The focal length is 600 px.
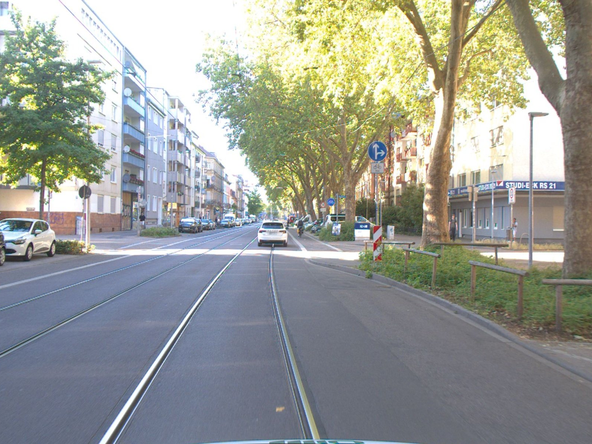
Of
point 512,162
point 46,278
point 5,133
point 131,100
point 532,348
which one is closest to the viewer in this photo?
point 532,348

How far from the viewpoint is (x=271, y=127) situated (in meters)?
49.4

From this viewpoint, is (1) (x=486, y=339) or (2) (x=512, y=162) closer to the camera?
(1) (x=486, y=339)

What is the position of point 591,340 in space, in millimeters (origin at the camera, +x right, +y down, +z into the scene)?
(3962, 1521, 8104)

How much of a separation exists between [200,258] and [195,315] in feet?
46.6

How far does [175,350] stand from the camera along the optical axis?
7.08 meters

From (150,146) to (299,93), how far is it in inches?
1210

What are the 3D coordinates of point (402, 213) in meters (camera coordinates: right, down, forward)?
(11.61, -0.92, 65.25)

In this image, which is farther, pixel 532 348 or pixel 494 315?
pixel 494 315

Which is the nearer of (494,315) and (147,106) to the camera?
(494,315)

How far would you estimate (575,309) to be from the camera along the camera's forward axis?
28.5ft

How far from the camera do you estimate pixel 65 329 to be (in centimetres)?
831

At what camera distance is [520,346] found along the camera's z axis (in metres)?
8.02

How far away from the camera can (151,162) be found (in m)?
71.2

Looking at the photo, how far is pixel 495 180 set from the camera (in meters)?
40.3

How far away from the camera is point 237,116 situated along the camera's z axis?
49.1m

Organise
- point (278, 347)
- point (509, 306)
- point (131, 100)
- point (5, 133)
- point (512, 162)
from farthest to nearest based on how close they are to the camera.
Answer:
point (131, 100)
point (512, 162)
point (5, 133)
point (509, 306)
point (278, 347)

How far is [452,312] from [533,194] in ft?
30.1

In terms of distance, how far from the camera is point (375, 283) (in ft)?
51.2

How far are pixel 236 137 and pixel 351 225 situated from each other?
17143 millimetres

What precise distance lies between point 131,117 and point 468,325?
6134cm

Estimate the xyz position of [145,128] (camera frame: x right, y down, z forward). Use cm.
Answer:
(-1730, -1029, 6860)

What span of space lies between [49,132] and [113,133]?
3009 centimetres
